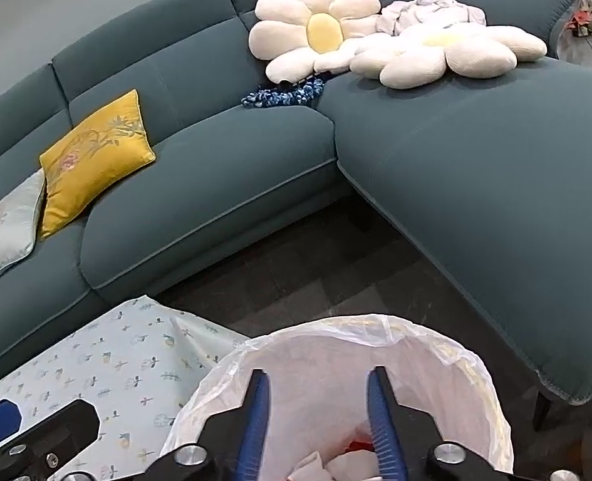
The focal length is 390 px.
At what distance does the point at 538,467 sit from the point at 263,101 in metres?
1.112

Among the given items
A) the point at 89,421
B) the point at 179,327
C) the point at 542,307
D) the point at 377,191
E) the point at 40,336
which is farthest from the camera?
the point at 40,336

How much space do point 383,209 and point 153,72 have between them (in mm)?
1016

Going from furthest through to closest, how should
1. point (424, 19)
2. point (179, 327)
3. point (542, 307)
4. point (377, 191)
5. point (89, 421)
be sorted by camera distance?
point (424, 19)
point (377, 191)
point (179, 327)
point (542, 307)
point (89, 421)

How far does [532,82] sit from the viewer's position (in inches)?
26.16

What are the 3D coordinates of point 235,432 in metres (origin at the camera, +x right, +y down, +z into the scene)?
(-0.016, 0.047, 0.088)

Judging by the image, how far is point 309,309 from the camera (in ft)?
3.314

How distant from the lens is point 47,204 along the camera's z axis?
40.09 inches

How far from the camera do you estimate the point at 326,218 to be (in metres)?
1.268

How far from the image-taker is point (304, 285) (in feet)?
3.543

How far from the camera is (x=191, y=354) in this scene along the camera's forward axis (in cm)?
44.5

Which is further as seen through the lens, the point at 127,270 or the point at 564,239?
the point at 127,270

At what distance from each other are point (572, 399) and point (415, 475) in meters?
0.415

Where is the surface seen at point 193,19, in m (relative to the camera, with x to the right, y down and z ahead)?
(-0.388, -0.838, 1.258)

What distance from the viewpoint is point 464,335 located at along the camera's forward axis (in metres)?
0.784

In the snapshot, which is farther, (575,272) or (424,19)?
(424,19)

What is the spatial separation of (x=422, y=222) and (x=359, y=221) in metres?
0.601

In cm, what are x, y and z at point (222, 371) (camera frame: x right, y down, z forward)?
(-6.4, 11.1, 31.8)

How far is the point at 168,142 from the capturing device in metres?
1.126

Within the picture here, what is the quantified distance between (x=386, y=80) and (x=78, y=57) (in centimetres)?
114.1

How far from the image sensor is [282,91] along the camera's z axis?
3.624 feet

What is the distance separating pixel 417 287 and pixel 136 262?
689 mm

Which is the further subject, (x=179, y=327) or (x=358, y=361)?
(x=179, y=327)
